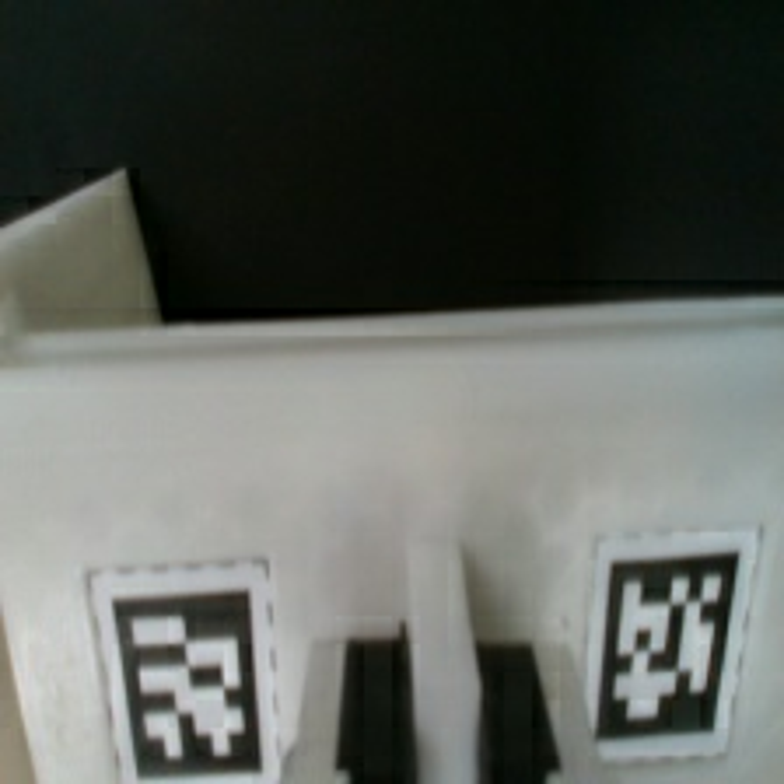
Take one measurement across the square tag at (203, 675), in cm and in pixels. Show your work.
True span ≈ 3.3 cm
Edge pixels: (108, 681), (276, 671)
Apparent span = √((276 − 108)² + (681 − 671)²) = 168 px
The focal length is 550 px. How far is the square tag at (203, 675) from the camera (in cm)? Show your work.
Distance from the camera = focal length × true span ÷ apparent span = 550 × 3.3 ÷ 168 = 10.8 cm
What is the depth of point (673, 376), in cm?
10.1
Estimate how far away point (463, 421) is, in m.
0.102
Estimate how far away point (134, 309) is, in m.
0.121
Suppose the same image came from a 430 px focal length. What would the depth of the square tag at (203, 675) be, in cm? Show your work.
Distance from the camera = focal length × true span ÷ apparent span = 430 × 3.3 ÷ 168 = 8.4 cm
